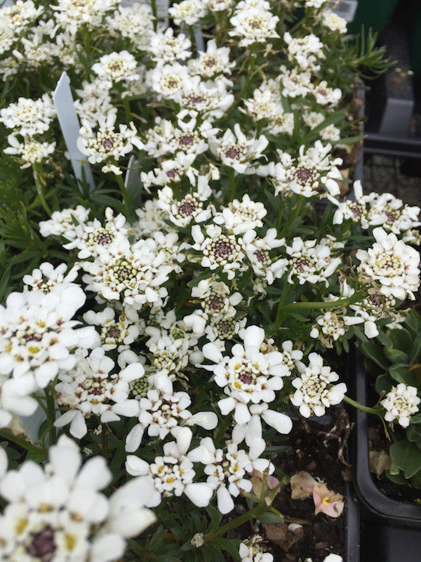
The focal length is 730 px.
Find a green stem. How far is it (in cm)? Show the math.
Position in the image: (321, 304)
Opposite edges: (283, 308), (359, 299)
Apparent size = sqrt((359 - 283)**2 + (308 - 299)**2) = 77 px
Actual size ~ 3.7 cm
Depth = focal length * actual size / apparent size = 730 * 3.7 / 77 = 35.1 cm
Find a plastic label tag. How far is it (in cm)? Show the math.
Position in the image: (71, 128)
Opposite edges: (61, 75), (90, 190)
Apparent size = sqrt((90 - 61)**2 + (190 - 75)**2) = 119 px
Actual size ~ 6.7 cm
Depth = focal length * actual size / apparent size = 730 * 6.7 / 119 = 41.1 cm
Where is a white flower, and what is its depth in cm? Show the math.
Position in the image: (246, 374)
Opposite edges: (236, 422), (257, 326)
Apparent size = sqrt((257 - 236)**2 + (422 - 326)**2) = 98 px
Actual size ~ 4.5 cm
Depth = focal length * actual size / apparent size = 730 * 4.5 / 98 = 33.5 cm
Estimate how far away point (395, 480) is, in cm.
42.3
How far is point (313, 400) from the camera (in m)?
0.367
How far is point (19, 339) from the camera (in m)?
0.293
